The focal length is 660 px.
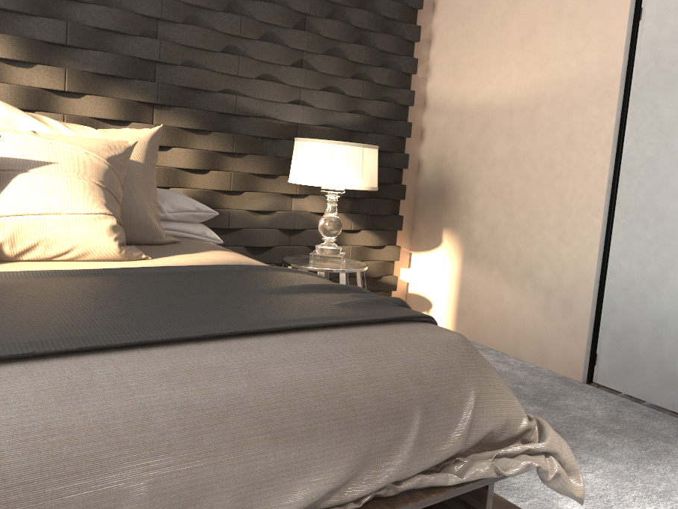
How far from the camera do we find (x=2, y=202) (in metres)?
2.06

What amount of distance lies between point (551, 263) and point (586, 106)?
0.84m

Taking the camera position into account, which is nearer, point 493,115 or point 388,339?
point 388,339

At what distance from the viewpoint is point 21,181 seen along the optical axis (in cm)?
210

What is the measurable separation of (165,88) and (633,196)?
233 centimetres

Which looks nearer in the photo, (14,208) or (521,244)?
(14,208)

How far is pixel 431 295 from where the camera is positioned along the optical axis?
14.0 ft

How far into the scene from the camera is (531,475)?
223 centimetres

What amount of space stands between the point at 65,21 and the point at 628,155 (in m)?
2.65

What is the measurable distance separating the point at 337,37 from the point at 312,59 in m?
0.20

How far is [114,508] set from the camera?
115 centimetres

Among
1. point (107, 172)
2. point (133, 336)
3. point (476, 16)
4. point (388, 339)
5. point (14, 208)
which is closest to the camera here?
point (133, 336)

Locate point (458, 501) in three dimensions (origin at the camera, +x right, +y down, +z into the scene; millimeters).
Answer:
(316, 656, 1739)

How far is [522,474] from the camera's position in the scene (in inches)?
87.8

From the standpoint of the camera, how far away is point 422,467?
60.5 inches

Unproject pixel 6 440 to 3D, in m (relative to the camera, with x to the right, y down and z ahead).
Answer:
(-0.52, 0.29, 1.11)

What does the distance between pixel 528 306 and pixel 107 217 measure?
2.30 meters

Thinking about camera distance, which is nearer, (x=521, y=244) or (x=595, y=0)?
(x=595, y=0)

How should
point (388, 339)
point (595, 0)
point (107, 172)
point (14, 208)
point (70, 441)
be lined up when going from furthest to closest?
point (595, 0)
point (107, 172)
point (14, 208)
point (388, 339)
point (70, 441)

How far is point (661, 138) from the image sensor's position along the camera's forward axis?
2954 mm

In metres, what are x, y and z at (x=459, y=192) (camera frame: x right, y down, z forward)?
(0.75, -0.39, 4.03)

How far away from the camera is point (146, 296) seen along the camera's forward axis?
1.71 m

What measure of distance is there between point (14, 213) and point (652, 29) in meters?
2.77
